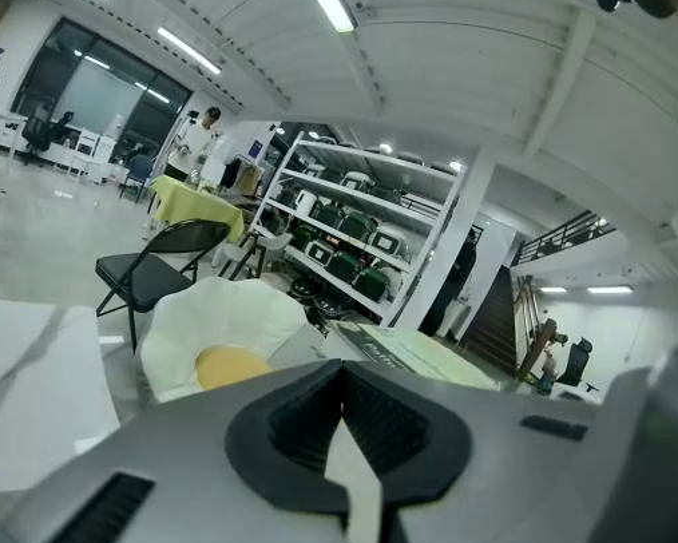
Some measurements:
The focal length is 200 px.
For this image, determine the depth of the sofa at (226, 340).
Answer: approximately 37.1 in
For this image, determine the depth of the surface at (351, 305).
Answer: approximately 87.2 in
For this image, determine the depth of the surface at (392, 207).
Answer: approximately 66.8 in
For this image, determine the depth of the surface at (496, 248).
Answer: approximately 125.3 in
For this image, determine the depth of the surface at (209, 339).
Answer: approximately 33.6 in
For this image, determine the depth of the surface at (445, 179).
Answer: approximately 59.6 in
